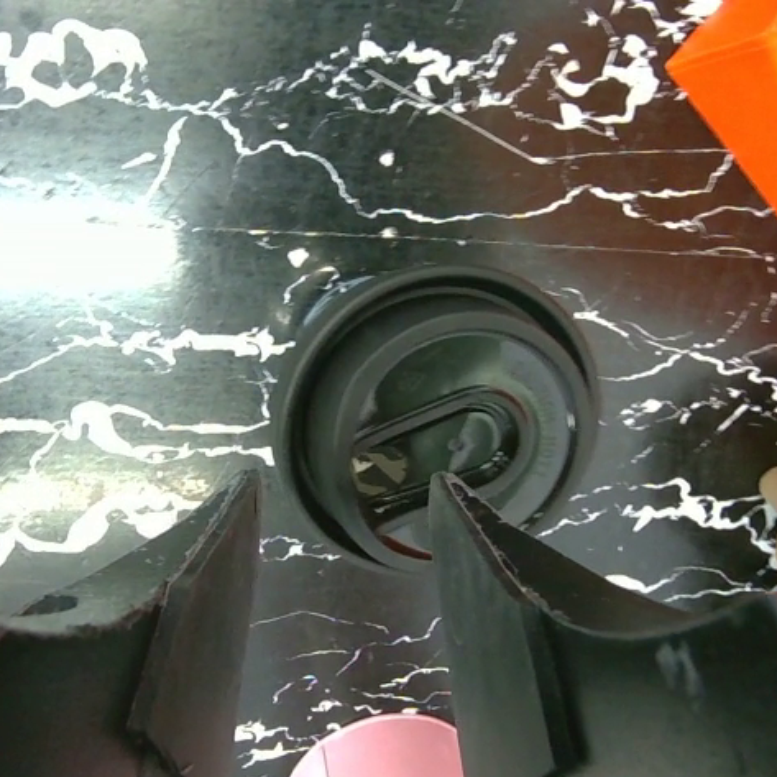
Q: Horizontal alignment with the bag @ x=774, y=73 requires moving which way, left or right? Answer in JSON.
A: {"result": "right"}
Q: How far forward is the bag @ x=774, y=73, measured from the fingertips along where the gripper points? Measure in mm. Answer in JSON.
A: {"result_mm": 135}
